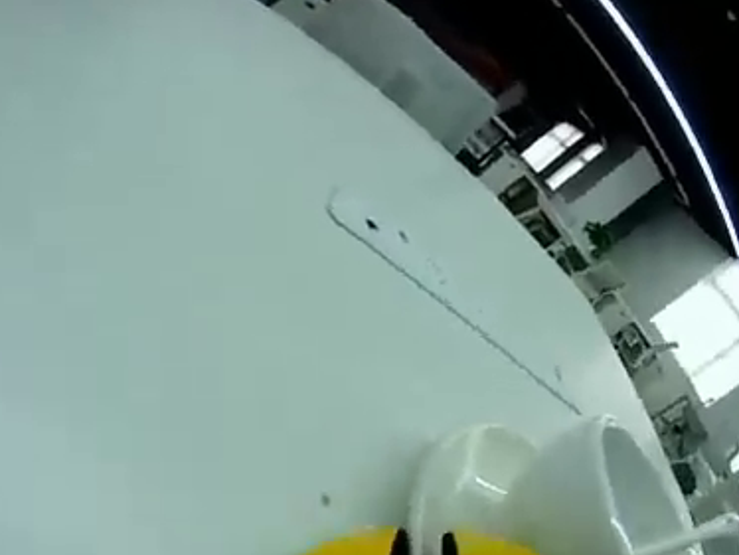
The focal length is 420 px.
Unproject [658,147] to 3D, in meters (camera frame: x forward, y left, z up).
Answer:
(4.385, -3.725, 1.911)

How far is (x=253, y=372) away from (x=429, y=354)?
11.5cm

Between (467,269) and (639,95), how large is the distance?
17.268 ft

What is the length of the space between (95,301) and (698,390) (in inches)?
210.14

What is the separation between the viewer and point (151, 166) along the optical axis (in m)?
0.166

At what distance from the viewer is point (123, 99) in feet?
0.598

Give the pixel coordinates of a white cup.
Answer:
(613,522)

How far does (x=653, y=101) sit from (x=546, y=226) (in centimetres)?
223.8

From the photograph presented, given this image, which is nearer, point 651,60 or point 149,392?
point 149,392

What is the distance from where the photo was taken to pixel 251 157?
234mm

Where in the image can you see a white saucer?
[465, 492]

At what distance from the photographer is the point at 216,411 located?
0.114 metres

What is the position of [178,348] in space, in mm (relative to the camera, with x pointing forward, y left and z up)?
(120, 60, -20)

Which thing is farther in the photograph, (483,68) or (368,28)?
(483,68)

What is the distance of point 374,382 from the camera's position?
0.175 metres

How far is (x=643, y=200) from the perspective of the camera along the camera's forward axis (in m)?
5.613

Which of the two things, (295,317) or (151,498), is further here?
(295,317)

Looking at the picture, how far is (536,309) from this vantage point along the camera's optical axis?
1.541 feet

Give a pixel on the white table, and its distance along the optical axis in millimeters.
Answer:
[105,344], 102 millimeters

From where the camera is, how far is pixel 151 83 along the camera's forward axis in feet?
0.692
